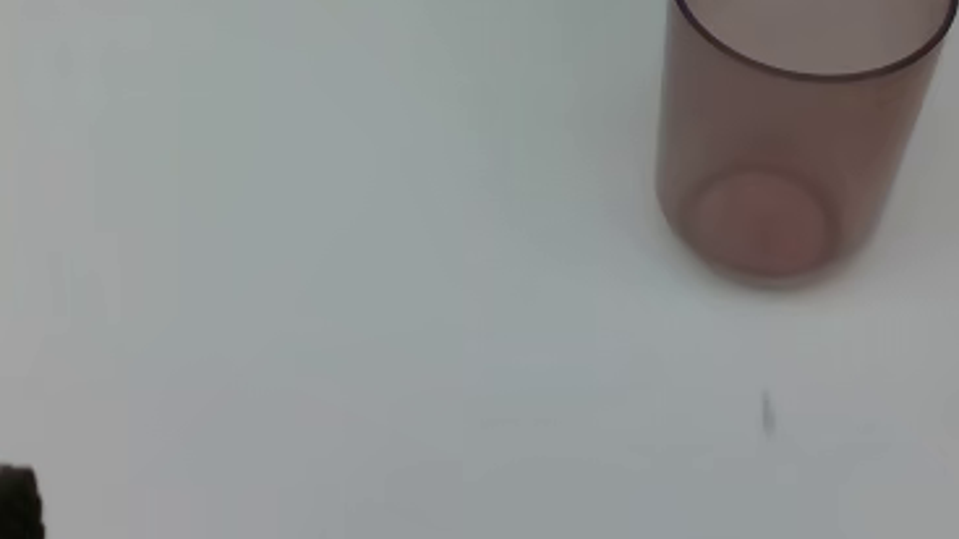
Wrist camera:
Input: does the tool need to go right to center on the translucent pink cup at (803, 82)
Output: yes
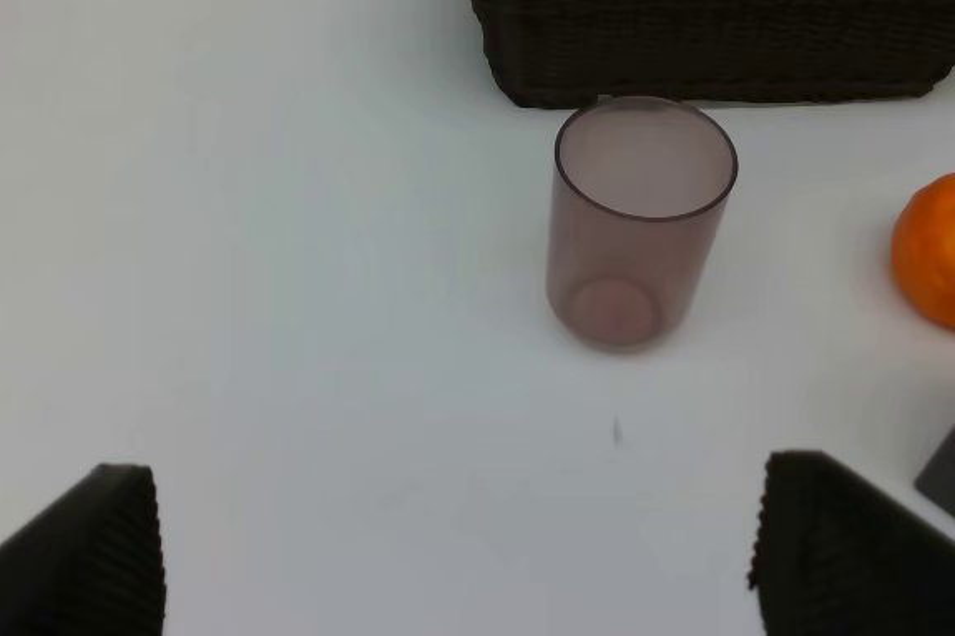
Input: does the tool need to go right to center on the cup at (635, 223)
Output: yes
